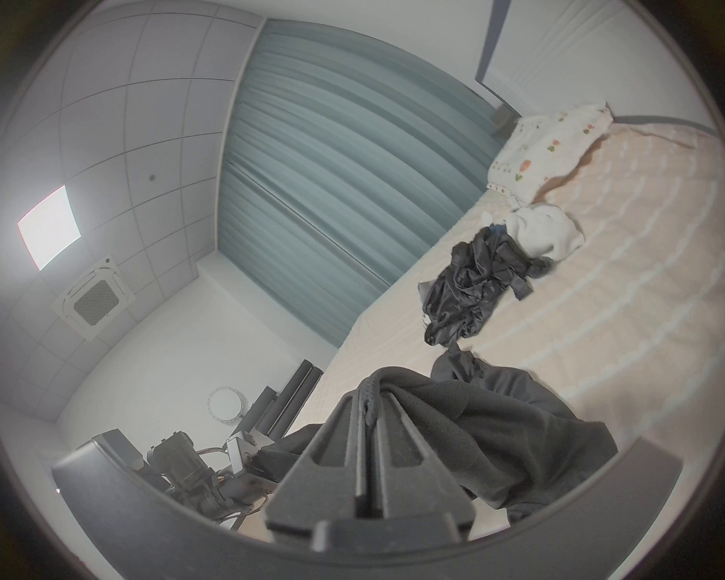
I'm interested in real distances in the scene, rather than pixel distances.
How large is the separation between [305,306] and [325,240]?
1.21 meters

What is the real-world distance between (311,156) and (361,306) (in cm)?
169.1

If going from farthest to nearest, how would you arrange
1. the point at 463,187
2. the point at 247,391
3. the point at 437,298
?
the point at 247,391 → the point at 463,187 → the point at 437,298

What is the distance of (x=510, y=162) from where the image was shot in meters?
0.56

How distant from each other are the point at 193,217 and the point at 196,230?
25.4 cm

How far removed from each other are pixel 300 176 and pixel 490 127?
1.64 meters

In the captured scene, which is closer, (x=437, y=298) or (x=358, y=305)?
(x=437, y=298)

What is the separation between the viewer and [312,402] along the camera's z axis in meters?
1.14

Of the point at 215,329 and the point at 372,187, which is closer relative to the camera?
the point at 372,187

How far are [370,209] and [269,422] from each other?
2.73m

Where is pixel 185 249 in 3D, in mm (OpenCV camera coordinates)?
(-2616, -607, 2250)

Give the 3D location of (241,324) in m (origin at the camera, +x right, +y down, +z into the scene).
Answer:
(-1.972, 0.564, 2.868)

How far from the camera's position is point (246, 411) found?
226.3 centimetres

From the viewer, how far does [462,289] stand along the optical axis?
0.43m

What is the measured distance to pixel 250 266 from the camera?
2.81 meters

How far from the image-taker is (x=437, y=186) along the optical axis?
1.31 meters

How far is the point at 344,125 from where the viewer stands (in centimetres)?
126.9

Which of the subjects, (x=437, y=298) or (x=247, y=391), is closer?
(x=437, y=298)

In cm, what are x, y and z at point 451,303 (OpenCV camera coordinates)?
(21.6, 3.1, 44.5)

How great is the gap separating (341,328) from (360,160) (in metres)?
2.13

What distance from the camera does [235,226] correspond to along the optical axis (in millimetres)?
2435

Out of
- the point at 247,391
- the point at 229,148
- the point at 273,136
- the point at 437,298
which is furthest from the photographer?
the point at 247,391

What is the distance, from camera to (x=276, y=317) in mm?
2917
